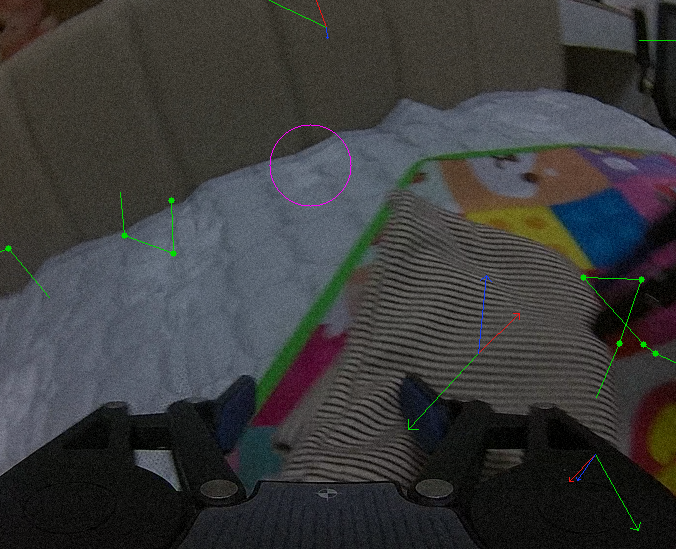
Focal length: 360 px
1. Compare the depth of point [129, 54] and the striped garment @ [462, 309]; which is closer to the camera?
Between point [129, 54] and the striped garment @ [462, 309], the one closer to the camera is the striped garment @ [462, 309].
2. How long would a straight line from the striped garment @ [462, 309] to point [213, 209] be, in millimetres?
Going straight from the striped garment @ [462, 309] to point [213, 209] covers 345 millimeters.
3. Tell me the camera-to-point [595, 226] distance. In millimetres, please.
From where the picture was taken, point [595, 226] is about 290 millimeters away.
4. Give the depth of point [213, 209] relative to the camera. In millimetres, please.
From the viewpoint of this photo, point [213, 209] is 426 millimeters away.
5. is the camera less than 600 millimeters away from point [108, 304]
yes
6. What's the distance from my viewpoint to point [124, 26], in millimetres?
In camera coordinates, point [124, 26] has a depth of 331 millimeters.
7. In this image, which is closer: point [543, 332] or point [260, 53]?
Of point [543, 332] and point [260, 53], the camera is closer to point [543, 332].
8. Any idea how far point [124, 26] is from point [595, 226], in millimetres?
Taking depth into account, point [124, 26] and point [595, 226] are 591 millimeters apart.
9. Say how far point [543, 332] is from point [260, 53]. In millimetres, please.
The Euclidean distance from point [543, 332] to point [260, 53] measures 476 millimeters.
